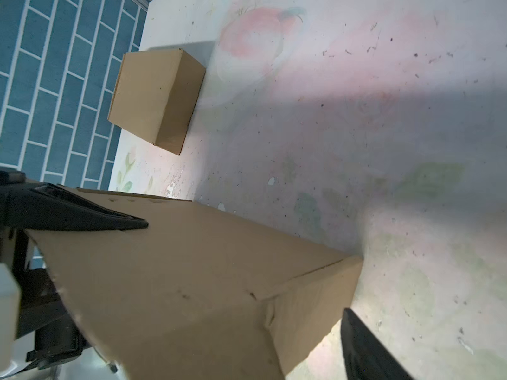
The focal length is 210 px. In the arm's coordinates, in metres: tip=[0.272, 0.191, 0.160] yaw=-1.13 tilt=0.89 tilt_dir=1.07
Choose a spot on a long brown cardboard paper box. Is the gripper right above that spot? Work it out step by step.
Long brown cardboard paper box: pixel (194, 329)
Going straight down, the gripper lands at: (350, 281)
Error right in the image ~ -0.015 m
Error up in the image ~ 0.001 m
Image right, in the arm's axes = (cos(yaw), sin(yaw)) = (cos(-1.13), sin(-1.13)) = (0.427, -0.904)
Image up, in the arm's axes = (-sin(yaw), cos(yaw)) = (0.904, 0.427)
Move = error right * image right + error up * image up = -0.015 * (0.427, -0.904) + 0.001 * (0.904, 0.427) = (-0.006, 0.014) m
Target = tip + move = (0.272, 0.191) + (-0.006, 0.014) = (0.266, 0.205) m
Length of the move = sqrt((-0.006)**2 + 0.014**2) = 0.015 m
Lined up (within 0.02 m)? 0.015 < 0.02, so yes
